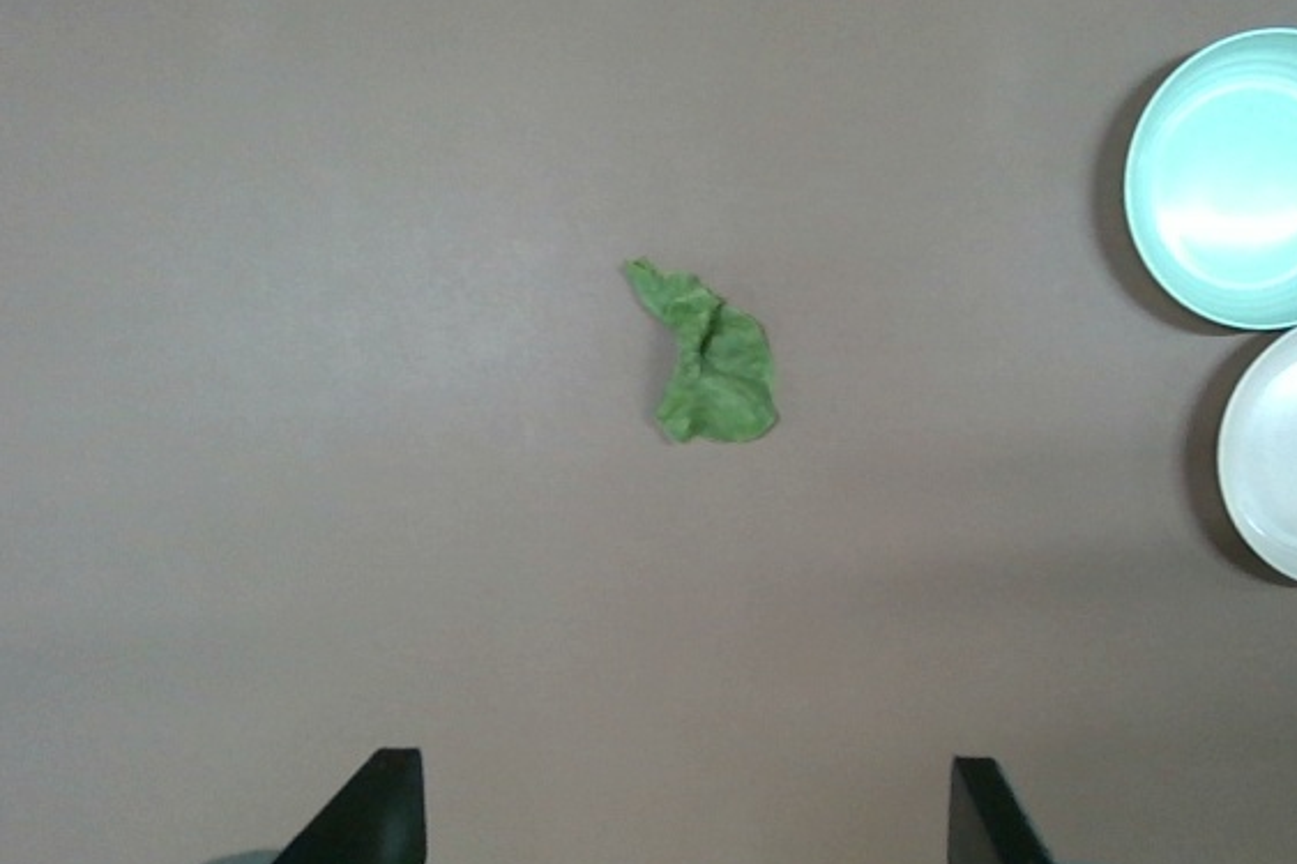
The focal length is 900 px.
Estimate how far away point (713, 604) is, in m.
0.65
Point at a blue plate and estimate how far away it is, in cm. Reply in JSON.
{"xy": [1272, 167], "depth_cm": 61.9}
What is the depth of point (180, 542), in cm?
63.7
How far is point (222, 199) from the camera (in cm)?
61.3
